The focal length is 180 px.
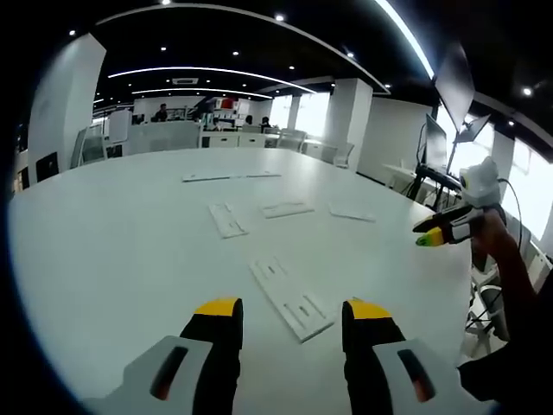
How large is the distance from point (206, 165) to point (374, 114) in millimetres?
5091

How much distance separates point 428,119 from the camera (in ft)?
1.755

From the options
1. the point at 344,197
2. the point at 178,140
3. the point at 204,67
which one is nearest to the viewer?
the point at 344,197

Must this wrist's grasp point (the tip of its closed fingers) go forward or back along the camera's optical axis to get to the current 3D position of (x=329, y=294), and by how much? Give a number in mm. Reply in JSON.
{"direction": "forward", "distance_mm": 44}

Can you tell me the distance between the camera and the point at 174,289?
0.450 feet

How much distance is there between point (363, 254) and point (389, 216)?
0.211 meters

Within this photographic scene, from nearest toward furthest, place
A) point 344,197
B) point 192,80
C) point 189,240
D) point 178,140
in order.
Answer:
point 189,240
point 344,197
point 178,140
point 192,80

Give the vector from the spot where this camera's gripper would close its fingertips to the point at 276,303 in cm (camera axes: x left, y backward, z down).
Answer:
(0.8, -2.7, 3.1)

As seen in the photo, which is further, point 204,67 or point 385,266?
point 204,67

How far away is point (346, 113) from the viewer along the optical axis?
3.484 m

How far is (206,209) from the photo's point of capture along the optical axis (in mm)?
283

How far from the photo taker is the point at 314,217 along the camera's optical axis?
0.321 m

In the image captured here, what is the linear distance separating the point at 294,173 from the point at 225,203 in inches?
12.88

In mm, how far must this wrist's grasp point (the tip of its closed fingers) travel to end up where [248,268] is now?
73

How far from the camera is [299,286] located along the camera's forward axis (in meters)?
0.174

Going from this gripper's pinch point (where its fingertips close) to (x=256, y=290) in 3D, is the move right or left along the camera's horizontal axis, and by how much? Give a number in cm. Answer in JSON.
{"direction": "left", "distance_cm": 2.8}

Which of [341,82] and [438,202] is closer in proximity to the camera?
[438,202]

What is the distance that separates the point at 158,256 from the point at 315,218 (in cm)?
25.2

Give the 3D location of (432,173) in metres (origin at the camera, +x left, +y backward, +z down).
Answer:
(-0.586, -0.558, -0.161)

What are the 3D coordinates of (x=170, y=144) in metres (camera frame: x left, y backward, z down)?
(0.716, -0.891, -0.417)

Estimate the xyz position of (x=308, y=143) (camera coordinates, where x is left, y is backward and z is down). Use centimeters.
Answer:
(-33.4, -288.8, -115.3)

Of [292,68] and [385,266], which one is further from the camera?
[292,68]

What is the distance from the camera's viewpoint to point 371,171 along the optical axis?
174.44 inches

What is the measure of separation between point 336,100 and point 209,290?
4581mm

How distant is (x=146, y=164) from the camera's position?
0.486 m

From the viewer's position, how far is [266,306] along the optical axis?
146 millimetres

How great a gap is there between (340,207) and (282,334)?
1.024ft
